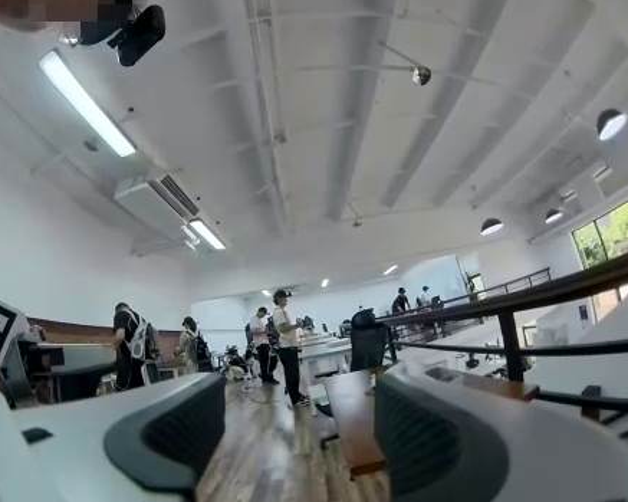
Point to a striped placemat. Can't see any striped placemat.
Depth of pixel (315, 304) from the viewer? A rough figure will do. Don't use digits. Five hundred twenty-three centimetres.
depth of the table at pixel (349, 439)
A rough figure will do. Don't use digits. Forty-eight centimetres.
